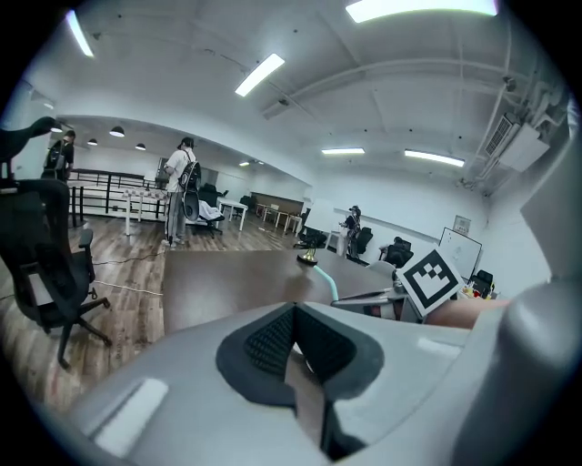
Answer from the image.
**Question:** Along the viewing direction, how far away is point x=200, y=201? Answer in a sentence.
**Answer:** It's roughly 2.21 m from the lens.

**Question:** How distant is point x=178, y=155 from point x=200, y=201? Tell me briefly.
**Answer:** Approximately 0.97 m.

**Question:** Between point x=286, y=123 and point x=341, y=266, how far is it? Tell me briefly.
**Answer:** 4.04 m or so.

